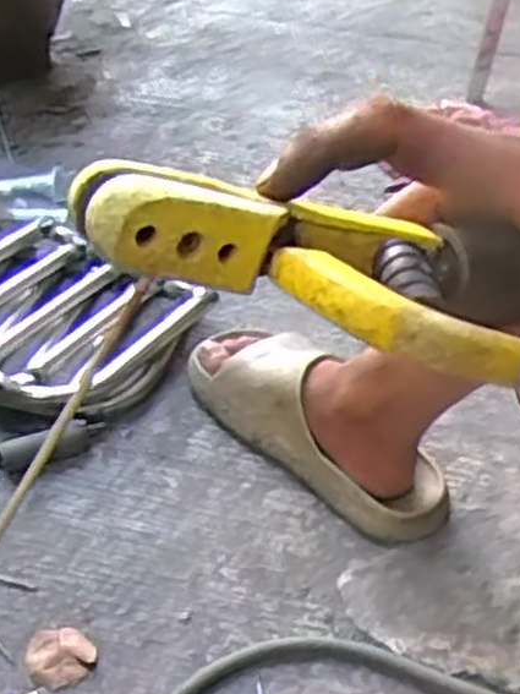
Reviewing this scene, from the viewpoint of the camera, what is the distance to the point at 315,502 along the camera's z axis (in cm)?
83.3

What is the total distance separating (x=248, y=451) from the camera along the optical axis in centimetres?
87.5

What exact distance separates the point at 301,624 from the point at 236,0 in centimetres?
127.9

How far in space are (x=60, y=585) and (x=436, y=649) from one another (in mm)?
311

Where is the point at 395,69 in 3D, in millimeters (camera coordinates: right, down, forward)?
(223, -453, 1505)

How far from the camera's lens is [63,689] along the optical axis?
0.694 m

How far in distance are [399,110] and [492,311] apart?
0.085m

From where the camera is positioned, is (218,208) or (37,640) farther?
(37,640)

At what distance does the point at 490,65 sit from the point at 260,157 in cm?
44.3

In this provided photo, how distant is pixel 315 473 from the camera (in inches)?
32.67

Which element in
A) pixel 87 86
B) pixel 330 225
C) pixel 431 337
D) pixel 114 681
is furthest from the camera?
pixel 87 86

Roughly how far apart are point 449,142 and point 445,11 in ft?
4.890

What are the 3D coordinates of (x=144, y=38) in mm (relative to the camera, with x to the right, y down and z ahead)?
(-188, -507, 1537)

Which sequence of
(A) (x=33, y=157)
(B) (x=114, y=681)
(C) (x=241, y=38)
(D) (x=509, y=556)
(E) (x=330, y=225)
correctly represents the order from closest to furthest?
1. (E) (x=330, y=225)
2. (B) (x=114, y=681)
3. (D) (x=509, y=556)
4. (A) (x=33, y=157)
5. (C) (x=241, y=38)

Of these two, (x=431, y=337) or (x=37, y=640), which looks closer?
(x=431, y=337)

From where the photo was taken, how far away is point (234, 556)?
792 mm

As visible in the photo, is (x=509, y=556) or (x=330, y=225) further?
(x=509, y=556)

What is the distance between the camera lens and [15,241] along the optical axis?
1.043 meters

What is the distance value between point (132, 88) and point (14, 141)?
0.723ft

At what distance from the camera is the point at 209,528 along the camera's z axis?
0.810 metres

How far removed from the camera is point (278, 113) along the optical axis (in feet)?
4.481

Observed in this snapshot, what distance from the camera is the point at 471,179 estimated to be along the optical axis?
0.305m

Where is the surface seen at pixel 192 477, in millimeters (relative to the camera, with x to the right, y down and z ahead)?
(-62, 122, 854)
